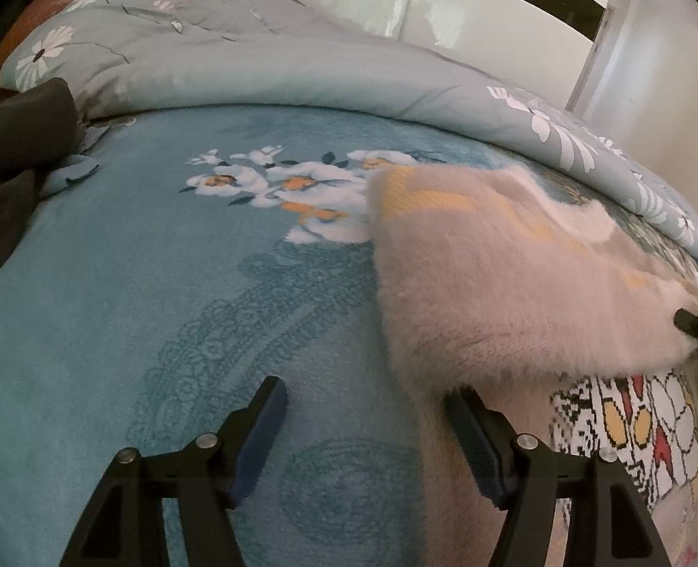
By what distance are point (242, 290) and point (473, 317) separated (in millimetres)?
111

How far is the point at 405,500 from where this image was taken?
0.292 ft

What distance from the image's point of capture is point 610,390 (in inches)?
4.27

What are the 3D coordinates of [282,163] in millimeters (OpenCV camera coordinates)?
(-56, -101, 234)

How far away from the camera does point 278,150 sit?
0.813 feet

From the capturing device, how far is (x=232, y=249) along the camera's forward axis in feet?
0.543

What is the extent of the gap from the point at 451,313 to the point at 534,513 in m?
0.072

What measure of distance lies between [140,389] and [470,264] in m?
0.154

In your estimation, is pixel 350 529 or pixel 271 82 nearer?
pixel 350 529

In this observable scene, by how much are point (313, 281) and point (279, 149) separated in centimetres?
16.0

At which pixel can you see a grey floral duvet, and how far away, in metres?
(262, 68), 0.299 metres

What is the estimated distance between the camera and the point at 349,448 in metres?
0.103

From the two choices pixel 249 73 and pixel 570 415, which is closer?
pixel 570 415

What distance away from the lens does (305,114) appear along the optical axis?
0.312 metres

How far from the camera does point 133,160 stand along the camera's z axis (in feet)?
0.741

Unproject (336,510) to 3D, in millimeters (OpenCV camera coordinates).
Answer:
(-6, 82, 85)

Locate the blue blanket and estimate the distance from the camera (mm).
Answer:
(164, 301), 137 mm

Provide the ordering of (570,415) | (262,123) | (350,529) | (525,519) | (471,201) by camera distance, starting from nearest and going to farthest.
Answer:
(525,519) < (350,529) < (570,415) < (471,201) < (262,123)

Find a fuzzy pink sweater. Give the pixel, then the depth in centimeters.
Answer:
(509, 282), 11.0 centimeters

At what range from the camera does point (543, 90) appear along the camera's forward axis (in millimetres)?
1107
